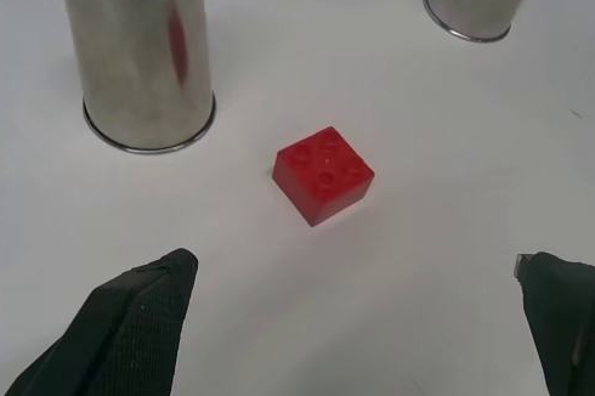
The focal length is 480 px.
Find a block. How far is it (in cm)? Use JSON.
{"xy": [323, 175], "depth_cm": 20.9}
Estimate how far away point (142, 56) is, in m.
0.18
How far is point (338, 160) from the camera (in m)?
0.21
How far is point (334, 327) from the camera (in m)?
0.20
